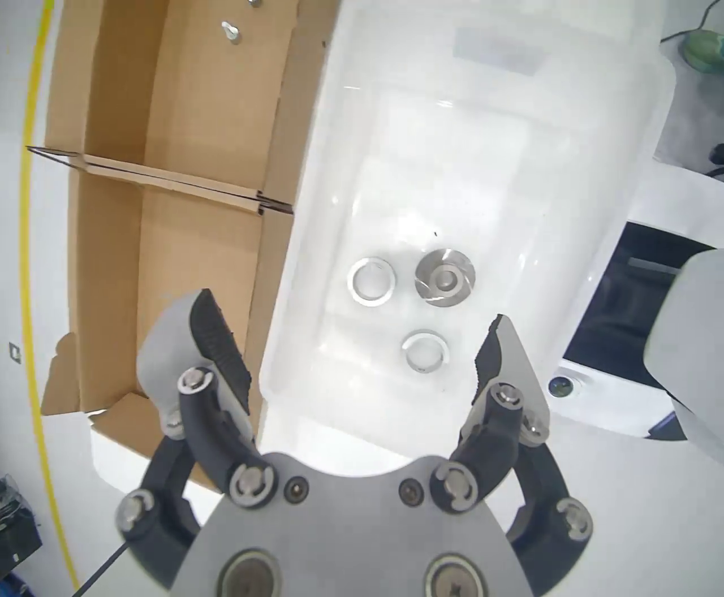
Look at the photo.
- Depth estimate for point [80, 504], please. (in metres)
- 1.684 m.
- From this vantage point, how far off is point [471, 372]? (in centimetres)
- 27.8 cm.
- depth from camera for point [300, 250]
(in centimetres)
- 20.1 cm.
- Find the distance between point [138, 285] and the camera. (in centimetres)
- 34.9 cm.
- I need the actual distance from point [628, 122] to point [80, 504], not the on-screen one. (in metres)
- 3.043 m.
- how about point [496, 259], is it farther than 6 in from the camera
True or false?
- True.
